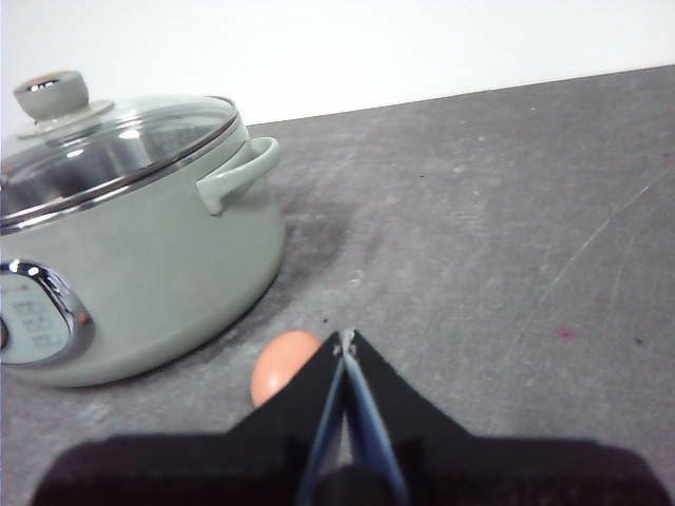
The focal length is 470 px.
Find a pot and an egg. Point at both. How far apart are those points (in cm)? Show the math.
Pot: pixel (141, 226), depth ~ 28.0 cm
Egg: pixel (291, 348), depth ~ 27.3 cm
Gap across the image ~ 11.3 cm
Depth gap = 28.0 - 27.3 = 0.7 cm
Straight-line distance = sqrt(gap across the image**2 + depth gap**2) = sqrt(11.3**2 + 0.7**2) = 11.3 cm
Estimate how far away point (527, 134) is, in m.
0.547
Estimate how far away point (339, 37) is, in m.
0.737
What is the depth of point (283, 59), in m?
0.781
